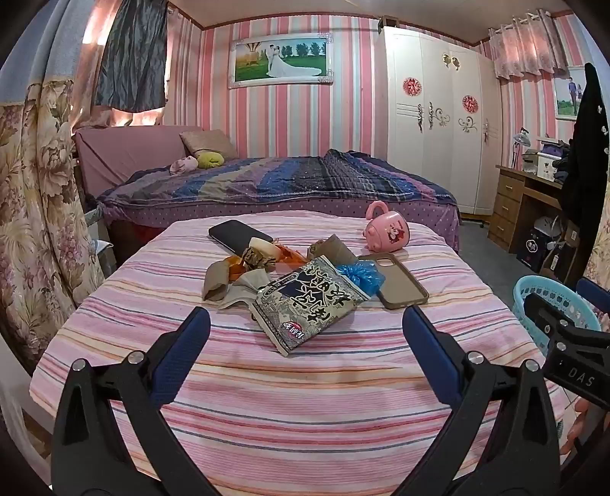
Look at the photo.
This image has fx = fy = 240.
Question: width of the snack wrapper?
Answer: approx. 4.7 inches

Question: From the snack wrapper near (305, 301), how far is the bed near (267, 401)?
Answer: approx. 4.7 inches

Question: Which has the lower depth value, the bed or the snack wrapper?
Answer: the bed

